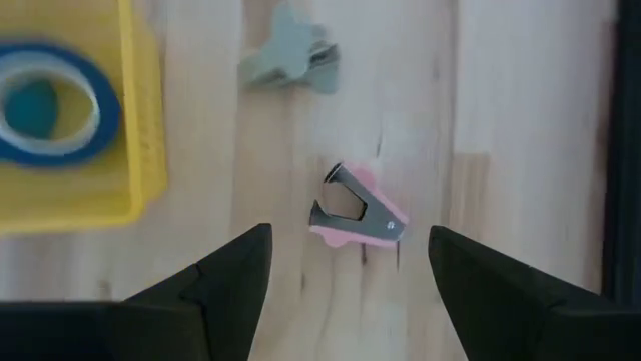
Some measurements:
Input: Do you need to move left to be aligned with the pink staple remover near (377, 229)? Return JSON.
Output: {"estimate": false}
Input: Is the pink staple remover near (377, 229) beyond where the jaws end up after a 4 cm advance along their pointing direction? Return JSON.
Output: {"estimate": true}
